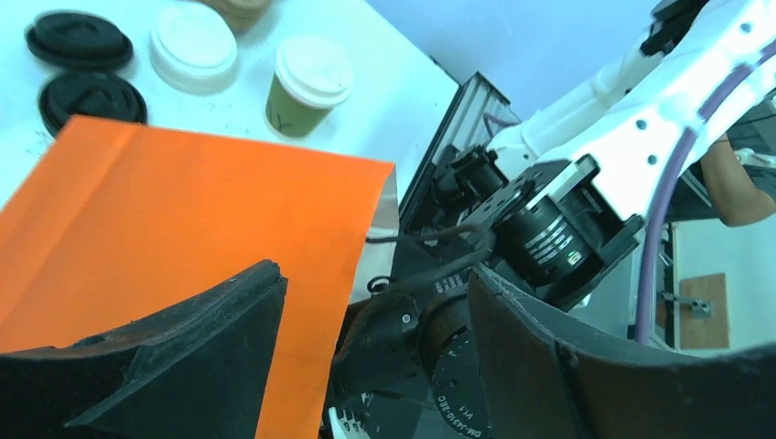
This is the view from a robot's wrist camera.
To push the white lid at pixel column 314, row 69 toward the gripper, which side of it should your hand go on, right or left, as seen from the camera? Left.
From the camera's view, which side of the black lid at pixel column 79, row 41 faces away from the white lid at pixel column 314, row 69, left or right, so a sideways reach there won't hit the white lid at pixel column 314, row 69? Left.
